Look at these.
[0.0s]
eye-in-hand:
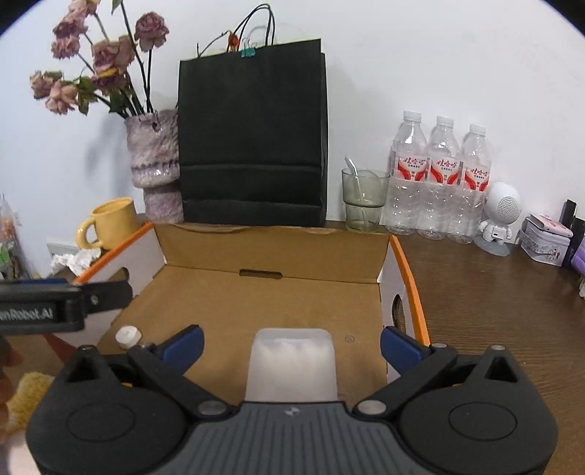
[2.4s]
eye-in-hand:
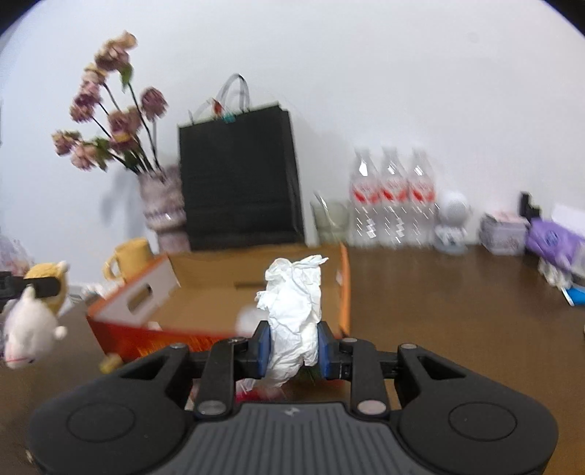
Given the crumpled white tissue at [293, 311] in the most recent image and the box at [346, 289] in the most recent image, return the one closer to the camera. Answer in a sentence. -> Weighing the crumpled white tissue at [293, 311] in the most recent image against the box at [346, 289] in the most recent image for camera distance, the nearer is the crumpled white tissue.
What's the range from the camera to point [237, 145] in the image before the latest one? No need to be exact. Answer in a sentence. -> Seen from the camera, point [237, 145] in the image before the latest one lies at a depth of 40 cm.
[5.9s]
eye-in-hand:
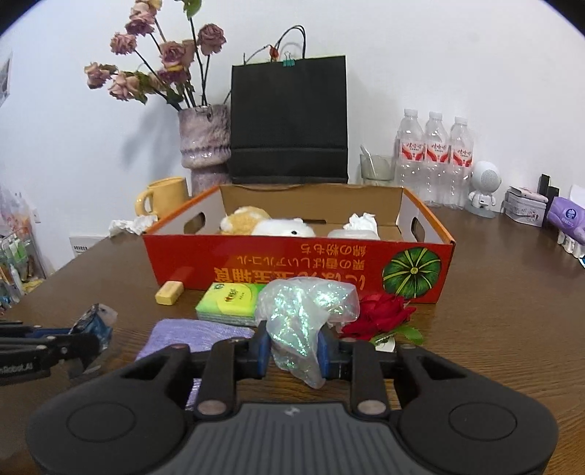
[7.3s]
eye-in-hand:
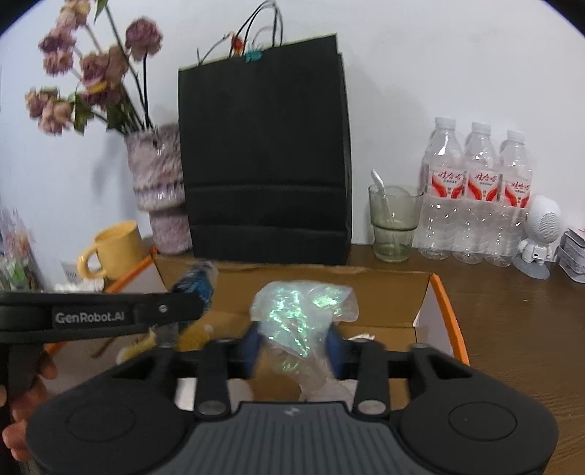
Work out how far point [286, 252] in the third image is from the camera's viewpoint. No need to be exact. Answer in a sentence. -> The camera is separated from point [286, 252] in the third image by 25 cm.
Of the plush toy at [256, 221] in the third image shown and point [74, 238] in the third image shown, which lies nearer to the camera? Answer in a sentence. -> The plush toy at [256, 221] in the third image shown and point [74, 238] in the third image shown differ in depth, and the closer of them is the plush toy at [256, 221] in the third image shown.
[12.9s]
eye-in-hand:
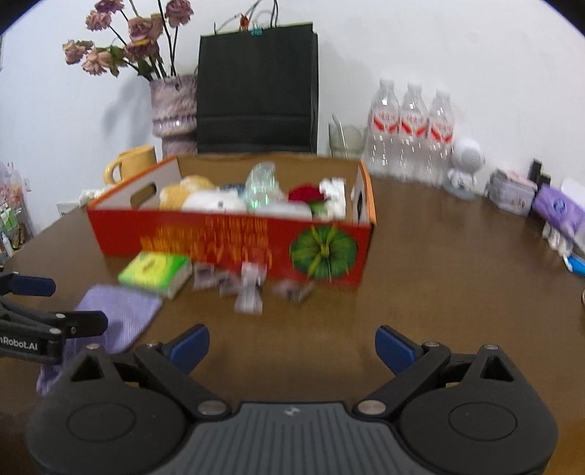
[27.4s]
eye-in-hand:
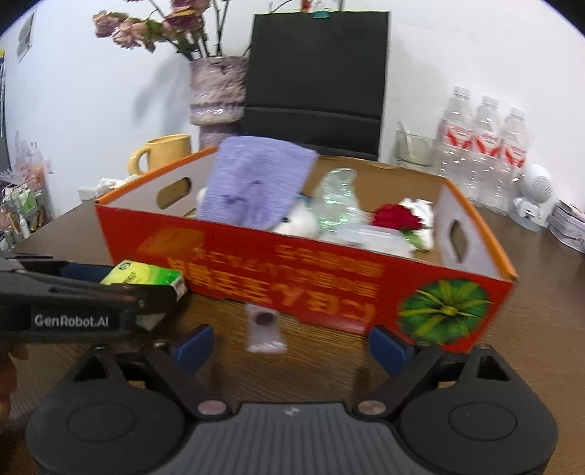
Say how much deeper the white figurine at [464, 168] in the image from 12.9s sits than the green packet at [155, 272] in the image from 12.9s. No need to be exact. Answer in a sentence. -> The difference in camera distance, the white figurine at [464, 168] in the image from 12.9s minus the green packet at [155, 272] in the image from 12.9s, is 25 cm.
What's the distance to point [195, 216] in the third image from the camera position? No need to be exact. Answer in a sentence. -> Measured from the camera, point [195, 216] in the third image is 39 cm away.
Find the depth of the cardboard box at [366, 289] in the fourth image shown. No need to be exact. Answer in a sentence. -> The cardboard box at [366, 289] in the fourth image shown lies at roughly 26 cm from the camera.
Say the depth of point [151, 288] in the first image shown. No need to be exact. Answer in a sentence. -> The camera is separated from point [151, 288] in the first image shown by 34 cm.
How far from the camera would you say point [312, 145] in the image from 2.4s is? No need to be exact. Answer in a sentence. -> The picture puts point [312, 145] in the image from 2.4s at a depth of 58 cm.
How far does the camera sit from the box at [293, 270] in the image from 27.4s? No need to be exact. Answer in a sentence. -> The distance from the camera to the box at [293, 270] in the image from 27.4s is 16 cm.
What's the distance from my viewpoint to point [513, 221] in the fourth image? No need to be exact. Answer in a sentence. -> Seen from the camera, point [513, 221] in the fourth image lies at a depth of 33 cm.
